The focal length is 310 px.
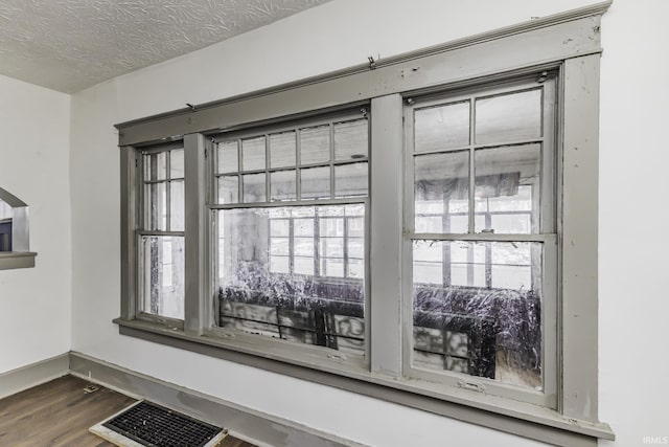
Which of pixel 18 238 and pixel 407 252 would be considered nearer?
pixel 407 252

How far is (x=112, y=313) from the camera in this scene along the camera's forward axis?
8.82ft

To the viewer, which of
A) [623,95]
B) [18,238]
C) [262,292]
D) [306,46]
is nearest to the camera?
[623,95]

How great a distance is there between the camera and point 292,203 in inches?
76.6

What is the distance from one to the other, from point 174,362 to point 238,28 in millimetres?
2393

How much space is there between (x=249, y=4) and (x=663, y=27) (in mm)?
1892

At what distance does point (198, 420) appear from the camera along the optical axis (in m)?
2.18

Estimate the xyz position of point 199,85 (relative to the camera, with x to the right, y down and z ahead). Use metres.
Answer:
(-0.97, -0.98, 2.21)

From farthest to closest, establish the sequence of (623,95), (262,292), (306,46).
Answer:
(262,292)
(306,46)
(623,95)

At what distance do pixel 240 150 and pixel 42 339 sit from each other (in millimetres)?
2591

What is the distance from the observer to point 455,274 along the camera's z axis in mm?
1591

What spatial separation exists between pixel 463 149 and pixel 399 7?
79 centimetres

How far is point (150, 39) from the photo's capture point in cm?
206

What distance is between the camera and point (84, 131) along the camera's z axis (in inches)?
112

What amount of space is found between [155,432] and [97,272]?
1524mm

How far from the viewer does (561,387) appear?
4.37 feet

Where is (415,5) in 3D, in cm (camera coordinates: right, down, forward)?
(41, -109, 155)

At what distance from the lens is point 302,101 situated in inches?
72.2

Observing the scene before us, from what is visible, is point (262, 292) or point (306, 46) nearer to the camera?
point (306, 46)

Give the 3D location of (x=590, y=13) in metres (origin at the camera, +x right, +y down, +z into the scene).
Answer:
(1.03, -0.85, 1.25)

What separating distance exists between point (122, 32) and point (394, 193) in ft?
6.62

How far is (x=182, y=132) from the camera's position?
89.1 inches

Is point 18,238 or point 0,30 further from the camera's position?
point 18,238
